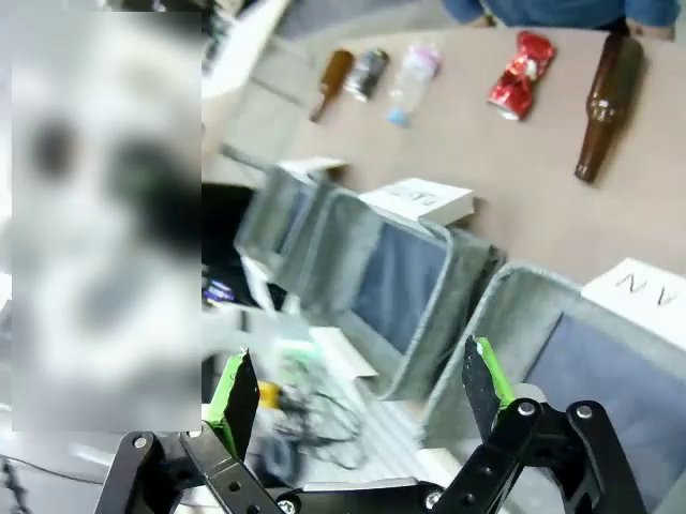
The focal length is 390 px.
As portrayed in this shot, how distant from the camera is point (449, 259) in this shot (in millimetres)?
402

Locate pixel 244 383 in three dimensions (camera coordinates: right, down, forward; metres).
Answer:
(-0.035, 0.043, 0.134)

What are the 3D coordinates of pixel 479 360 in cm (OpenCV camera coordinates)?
(4.8, 3.3, 12.8)

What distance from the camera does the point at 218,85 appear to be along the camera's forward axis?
213.4 cm

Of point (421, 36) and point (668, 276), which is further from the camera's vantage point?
point (421, 36)

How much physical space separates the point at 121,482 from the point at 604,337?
1.337 feet

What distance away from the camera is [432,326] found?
422 millimetres

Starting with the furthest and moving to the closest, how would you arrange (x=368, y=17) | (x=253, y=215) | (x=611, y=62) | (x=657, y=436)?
(x=368, y=17)
(x=253, y=215)
(x=611, y=62)
(x=657, y=436)

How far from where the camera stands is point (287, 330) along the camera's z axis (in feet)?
3.08

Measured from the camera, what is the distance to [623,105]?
1.073 feet

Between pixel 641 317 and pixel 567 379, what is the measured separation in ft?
0.47

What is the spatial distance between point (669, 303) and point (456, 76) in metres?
0.50

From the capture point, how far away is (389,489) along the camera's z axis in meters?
0.08

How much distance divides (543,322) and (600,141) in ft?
0.68

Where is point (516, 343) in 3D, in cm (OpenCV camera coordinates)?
(18.7, 8.4, 39.1)

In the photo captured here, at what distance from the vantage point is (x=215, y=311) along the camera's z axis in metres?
0.88

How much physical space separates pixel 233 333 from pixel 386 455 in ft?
1.47

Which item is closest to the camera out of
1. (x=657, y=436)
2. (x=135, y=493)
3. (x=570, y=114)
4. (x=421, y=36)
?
(x=135, y=493)

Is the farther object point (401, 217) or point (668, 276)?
point (401, 217)

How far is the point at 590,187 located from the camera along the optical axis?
1.240 feet

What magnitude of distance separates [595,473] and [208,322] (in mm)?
883

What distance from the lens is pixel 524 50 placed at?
43.0 cm

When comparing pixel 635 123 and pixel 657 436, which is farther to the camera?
pixel 635 123
